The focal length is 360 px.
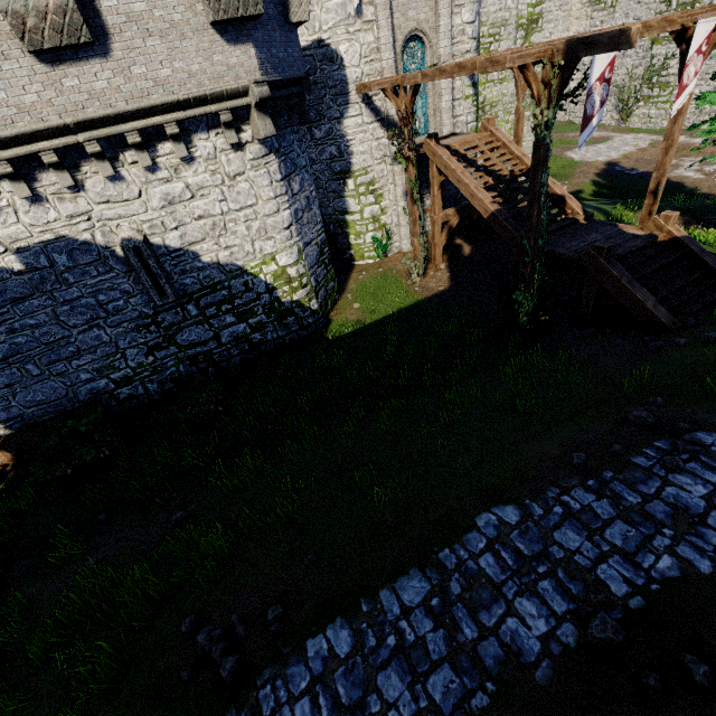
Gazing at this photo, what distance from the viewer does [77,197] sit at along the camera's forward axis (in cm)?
974

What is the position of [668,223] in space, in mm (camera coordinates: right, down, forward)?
(9627, -4180, 11102)

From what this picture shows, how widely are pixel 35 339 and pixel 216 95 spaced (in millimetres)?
8922

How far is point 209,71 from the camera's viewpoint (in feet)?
30.8

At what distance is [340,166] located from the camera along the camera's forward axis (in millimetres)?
17047

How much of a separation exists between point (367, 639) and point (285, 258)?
1163 cm

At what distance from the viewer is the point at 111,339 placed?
11.8m

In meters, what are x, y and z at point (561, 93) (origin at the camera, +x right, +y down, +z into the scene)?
(4.69, -6.11, 8.27)

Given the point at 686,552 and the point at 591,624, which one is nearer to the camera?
the point at 591,624

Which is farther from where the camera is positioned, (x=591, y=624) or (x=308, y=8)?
(x=308, y=8)

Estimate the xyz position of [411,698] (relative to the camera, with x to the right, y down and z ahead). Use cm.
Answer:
(59, 378, 397)

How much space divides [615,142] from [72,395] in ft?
119

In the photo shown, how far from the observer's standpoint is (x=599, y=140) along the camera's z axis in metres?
27.4

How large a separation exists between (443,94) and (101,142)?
1446 cm

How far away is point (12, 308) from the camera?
33.6 ft

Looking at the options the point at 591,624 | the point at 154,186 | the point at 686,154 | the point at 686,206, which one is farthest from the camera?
the point at 686,154

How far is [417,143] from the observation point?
1697 cm

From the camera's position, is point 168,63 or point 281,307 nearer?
point 168,63

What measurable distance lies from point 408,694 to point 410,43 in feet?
68.5

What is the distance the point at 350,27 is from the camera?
14.1 metres

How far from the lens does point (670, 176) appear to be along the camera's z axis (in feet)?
68.2

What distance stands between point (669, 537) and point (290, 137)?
556 inches

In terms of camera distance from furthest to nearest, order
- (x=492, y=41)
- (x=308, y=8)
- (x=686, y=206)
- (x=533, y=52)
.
1. (x=492, y=41)
2. (x=686, y=206)
3. (x=308, y=8)
4. (x=533, y=52)
